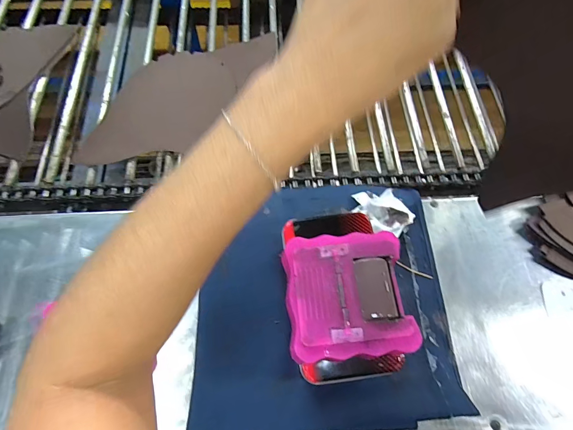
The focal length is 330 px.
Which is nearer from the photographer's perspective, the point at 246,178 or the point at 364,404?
the point at 246,178

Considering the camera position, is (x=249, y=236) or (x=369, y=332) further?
(x=249, y=236)

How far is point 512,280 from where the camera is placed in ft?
1.434

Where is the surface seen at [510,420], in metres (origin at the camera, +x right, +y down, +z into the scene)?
(0.249, 0.229, 0.371)

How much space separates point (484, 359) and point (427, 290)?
0.322 ft

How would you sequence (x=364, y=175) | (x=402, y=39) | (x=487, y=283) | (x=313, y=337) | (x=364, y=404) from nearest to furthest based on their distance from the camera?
(x=402, y=39) → (x=313, y=337) → (x=364, y=404) → (x=487, y=283) → (x=364, y=175)

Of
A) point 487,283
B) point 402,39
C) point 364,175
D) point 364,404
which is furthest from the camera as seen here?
point 364,175

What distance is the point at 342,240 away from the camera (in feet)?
1.024

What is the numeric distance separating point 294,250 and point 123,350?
0.536 feet

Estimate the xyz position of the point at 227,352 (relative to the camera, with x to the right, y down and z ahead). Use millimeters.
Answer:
(-67, 155, 377)

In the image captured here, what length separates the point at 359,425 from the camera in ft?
1.199

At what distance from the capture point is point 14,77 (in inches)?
21.83

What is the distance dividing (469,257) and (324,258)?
0.257 meters

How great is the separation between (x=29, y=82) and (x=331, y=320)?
625 mm

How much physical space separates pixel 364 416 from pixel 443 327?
142 mm

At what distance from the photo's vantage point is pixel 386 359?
30.4 centimetres

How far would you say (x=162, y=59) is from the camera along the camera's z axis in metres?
0.594

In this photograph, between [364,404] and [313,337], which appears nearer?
[313,337]

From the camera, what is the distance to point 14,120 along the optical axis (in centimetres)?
52.5

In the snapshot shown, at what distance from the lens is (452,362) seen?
0.394 meters

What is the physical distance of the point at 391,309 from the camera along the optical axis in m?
0.291

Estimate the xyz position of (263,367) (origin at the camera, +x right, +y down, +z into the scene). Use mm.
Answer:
(-26, 175, 383)

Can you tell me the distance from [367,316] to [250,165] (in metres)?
0.189
